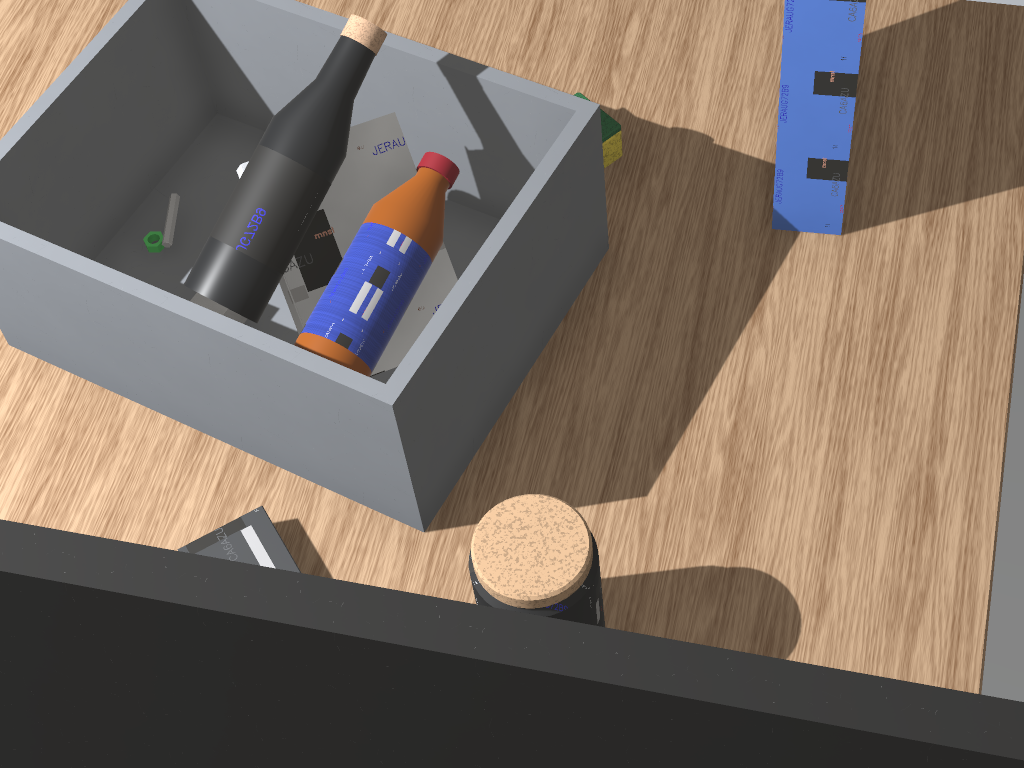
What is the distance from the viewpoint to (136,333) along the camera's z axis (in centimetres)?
128.9

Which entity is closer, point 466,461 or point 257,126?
point 466,461

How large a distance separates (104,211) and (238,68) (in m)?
0.167

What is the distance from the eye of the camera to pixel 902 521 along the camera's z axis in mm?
1277

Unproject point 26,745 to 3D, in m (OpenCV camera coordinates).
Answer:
(-0.218, 0.162, 0.785)

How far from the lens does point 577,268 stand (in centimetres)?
139.4

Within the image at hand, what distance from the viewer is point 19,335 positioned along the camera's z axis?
141.2 cm

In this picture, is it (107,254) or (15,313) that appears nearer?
(15,313)

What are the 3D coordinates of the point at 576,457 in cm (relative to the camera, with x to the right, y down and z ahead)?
(4.9, 5.6, 133.2)

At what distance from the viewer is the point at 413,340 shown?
1325 mm

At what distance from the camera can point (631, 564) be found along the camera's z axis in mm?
1275

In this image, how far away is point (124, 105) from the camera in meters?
1.440

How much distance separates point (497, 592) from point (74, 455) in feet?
1.395

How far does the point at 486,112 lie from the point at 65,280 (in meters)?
0.345

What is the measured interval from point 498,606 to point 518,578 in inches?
1.00

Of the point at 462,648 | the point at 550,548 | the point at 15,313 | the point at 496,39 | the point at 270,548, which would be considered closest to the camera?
the point at 462,648

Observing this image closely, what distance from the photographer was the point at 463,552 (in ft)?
4.242
